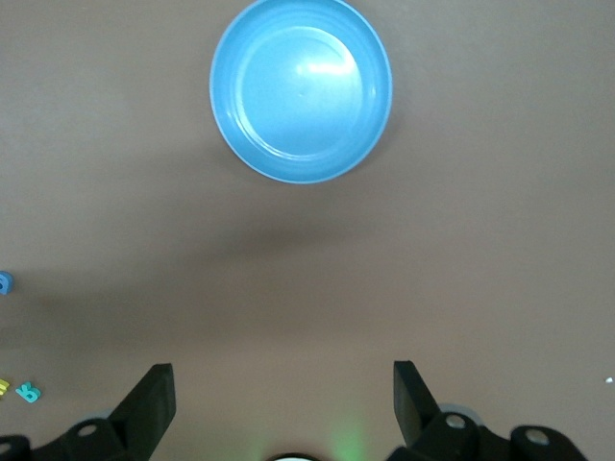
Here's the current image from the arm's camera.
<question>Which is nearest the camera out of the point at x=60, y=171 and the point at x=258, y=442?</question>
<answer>the point at x=60, y=171</answer>
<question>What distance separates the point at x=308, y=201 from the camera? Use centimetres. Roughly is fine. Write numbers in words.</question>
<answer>forty-seven centimetres</answer>
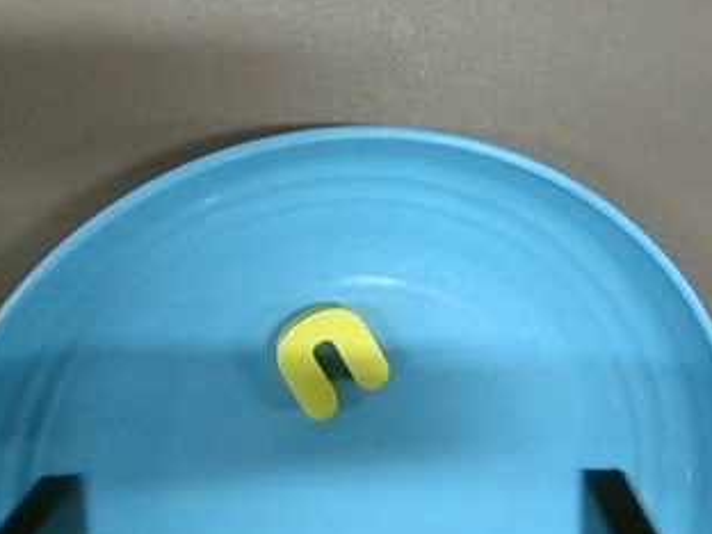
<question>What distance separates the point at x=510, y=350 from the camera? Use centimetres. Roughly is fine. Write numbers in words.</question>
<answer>twenty-three centimetres</answer>
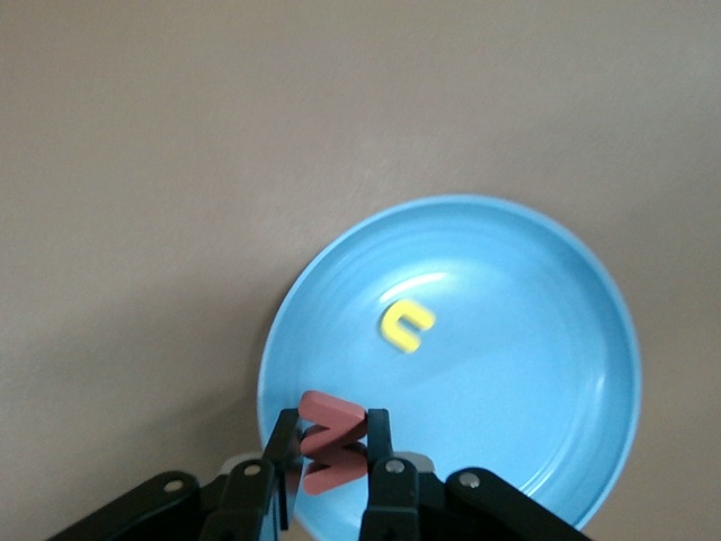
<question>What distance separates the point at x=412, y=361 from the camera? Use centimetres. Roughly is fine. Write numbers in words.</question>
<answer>twenty-three centimetres</answer>
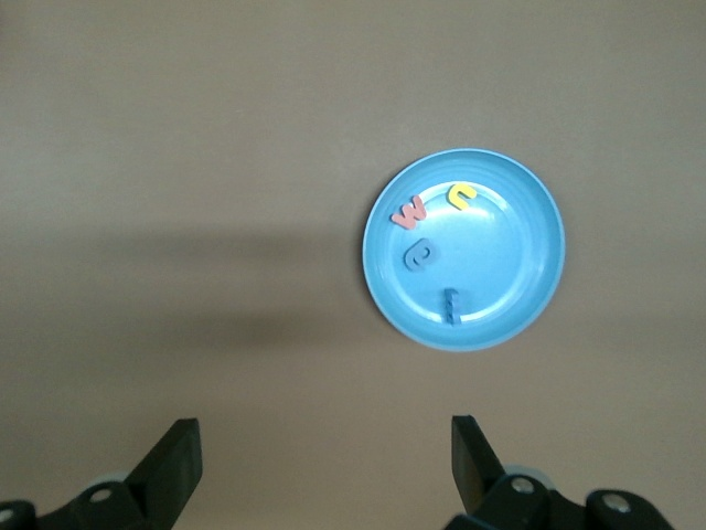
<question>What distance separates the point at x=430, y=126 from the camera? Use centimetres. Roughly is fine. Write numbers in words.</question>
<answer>forty-two centimetres</answer>
